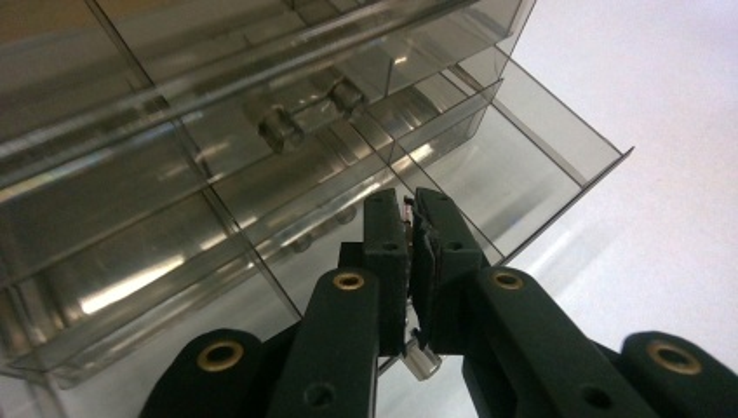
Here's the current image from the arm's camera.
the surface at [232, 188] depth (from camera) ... 8 in.
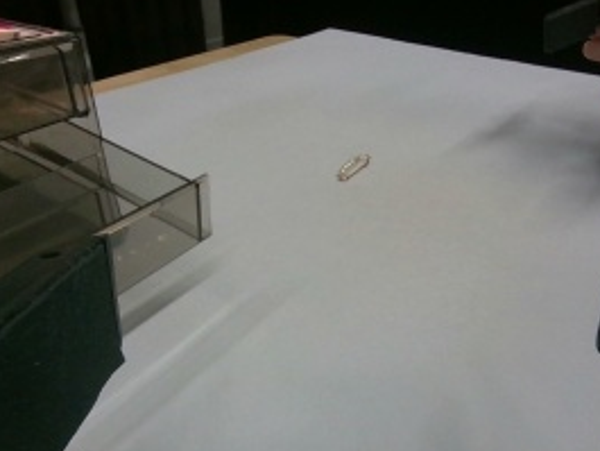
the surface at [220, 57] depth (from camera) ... 25 in.
